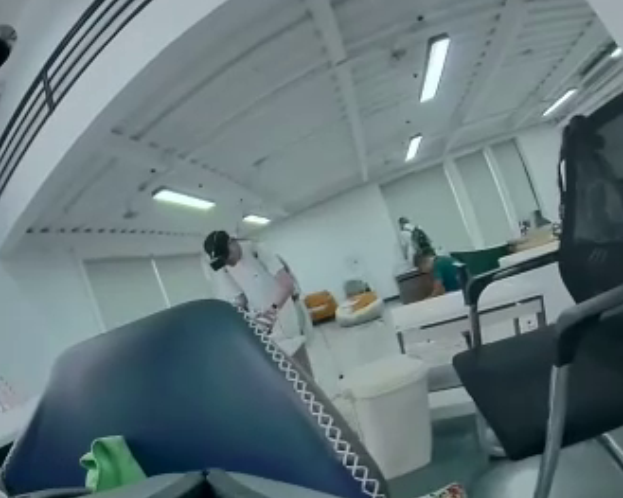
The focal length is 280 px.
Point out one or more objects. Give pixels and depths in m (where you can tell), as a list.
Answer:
- black office chair [620,283]
- backrest [165,400]: 0.213 m
- cloth [110,462]: 0.167 m

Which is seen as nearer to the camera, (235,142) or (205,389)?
(205,389)

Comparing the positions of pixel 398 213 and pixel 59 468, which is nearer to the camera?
pixel 59 468

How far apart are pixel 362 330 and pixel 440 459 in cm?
386.6

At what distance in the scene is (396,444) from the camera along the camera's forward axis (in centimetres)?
93.7

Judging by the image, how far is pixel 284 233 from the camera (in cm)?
648.1

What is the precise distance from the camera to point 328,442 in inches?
7.02

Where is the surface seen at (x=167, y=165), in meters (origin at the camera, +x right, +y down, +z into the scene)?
(-1.464, -0.973, 2.912)

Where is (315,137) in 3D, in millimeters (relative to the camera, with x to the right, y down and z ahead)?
(100, -1566, 4267)

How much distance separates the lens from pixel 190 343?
0.822 ft

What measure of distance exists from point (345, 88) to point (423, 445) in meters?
3.197

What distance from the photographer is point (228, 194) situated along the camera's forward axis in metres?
4.805

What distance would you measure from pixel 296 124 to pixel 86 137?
2.510m

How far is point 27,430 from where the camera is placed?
0.194 metres

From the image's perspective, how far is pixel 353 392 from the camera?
97.0 cm

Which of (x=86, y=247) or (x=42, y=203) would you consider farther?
(x=86, y=247)

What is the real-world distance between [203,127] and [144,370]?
3.190 m

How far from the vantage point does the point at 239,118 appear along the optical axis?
309.2cm
